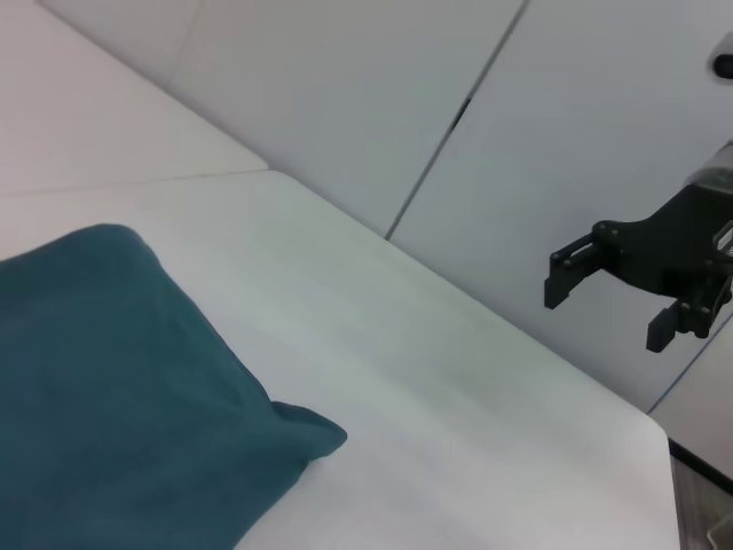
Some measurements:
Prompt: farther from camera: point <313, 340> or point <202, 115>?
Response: point <202, 115>

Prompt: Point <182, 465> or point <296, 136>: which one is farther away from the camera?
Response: point <296, 136>

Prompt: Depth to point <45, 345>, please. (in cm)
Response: ~41 centimetres

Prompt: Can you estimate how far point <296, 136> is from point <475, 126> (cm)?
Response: ~24 centimetres

